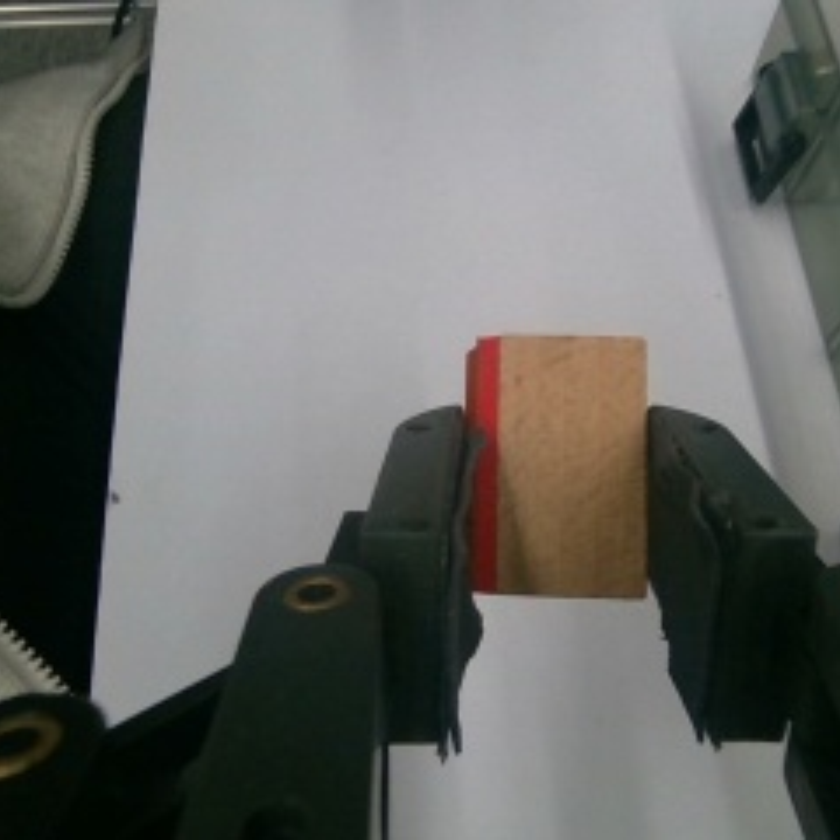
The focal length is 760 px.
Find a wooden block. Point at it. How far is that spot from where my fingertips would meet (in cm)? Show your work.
Where the fingertips would meet: pixel (552, 464), depth ≈ 11.2 cm
Wooden block: pixel (558, 390), depth ≈ 8.7 cm
Forward = object depth − fingertip depth = 8.7 − 11.2 = -2.5 cm
Right of the fingertips ≈ -0.1 cm
Down from the fingertips ≈ -1.0 cm
Distance = √(forward² + right² + down²) = √((-2.5)² + (-0.1)² + (-1.0)²) = 2.7 cm
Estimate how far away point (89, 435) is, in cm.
26.6
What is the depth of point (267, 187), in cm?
21.2
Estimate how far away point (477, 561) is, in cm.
8.8
